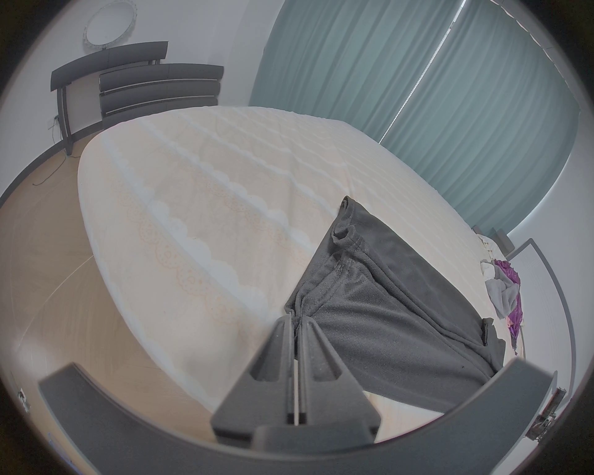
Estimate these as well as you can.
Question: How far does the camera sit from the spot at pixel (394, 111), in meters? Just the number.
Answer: 1.031

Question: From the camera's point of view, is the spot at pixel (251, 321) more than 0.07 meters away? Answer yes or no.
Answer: yes

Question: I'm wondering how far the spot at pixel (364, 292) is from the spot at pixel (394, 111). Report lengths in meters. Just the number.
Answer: 1.664

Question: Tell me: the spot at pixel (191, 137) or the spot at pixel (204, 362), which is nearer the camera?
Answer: spot at pixel (204, 362)

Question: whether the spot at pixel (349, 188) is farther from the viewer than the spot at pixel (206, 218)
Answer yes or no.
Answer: yes

